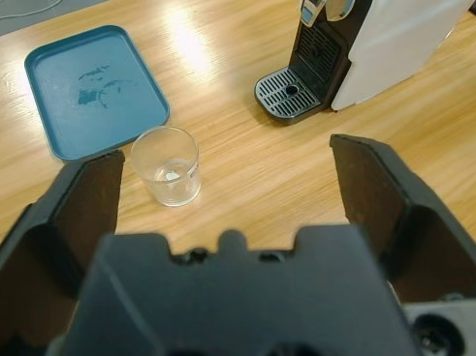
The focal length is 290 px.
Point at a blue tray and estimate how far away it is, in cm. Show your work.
Location: (93, 91)
Endpoints: (38, 110), (150, 72)
Size in pixels = sqrt((150 - 38)^2 + (110 - 72)^2) = 118 px
Actual size: about 17.4 cm
Distance = focal length * actual size / size in pixels = 290 * 17.4 / 118 = 42.8 cm
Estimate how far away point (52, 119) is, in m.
0.42
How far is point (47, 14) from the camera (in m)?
1.63
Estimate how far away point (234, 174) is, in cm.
39.0
